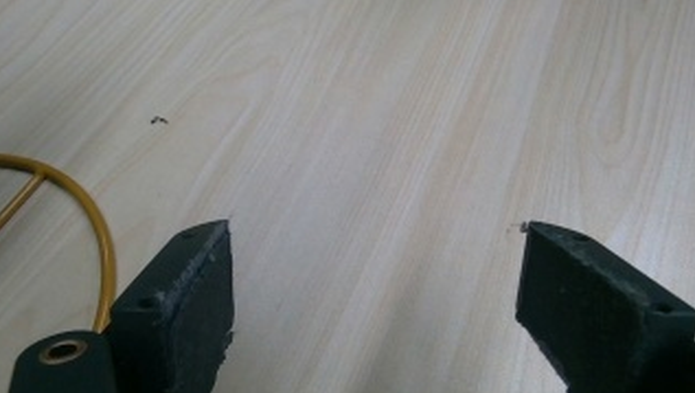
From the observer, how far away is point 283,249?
18.6 cm

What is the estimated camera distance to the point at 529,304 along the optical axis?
10.2 centimetres

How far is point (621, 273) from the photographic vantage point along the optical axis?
0.078m

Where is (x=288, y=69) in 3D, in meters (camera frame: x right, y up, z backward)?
(-0.030, 0.063, -0.241)

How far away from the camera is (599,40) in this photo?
0.244 metres

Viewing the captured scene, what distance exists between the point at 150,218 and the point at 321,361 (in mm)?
94

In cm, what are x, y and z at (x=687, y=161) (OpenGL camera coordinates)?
(14.3, 1.5, -20.3)

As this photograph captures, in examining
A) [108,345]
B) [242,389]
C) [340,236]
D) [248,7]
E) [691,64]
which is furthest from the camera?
[248,7]

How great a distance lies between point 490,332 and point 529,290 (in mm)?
70

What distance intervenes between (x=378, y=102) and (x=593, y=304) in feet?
0.532

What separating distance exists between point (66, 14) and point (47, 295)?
0.573ft

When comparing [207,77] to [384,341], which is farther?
[207,77]

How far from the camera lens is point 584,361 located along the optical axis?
8.1 cm

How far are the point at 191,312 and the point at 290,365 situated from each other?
9.4 cm

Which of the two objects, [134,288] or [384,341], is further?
[384,341]

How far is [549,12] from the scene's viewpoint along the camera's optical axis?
257mm

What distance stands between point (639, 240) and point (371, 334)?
110 millimetres

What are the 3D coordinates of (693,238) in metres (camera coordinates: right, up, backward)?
(0.133, -0.016, -0.184)

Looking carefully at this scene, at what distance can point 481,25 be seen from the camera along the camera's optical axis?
0.830 ft

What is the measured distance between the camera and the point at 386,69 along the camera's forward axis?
0.238 meters

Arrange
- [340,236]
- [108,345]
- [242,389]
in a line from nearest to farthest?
[108,345]
[242,389]
[340,236]

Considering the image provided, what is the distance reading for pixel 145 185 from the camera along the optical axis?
0.205 meters

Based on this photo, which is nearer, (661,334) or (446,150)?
(661,334)
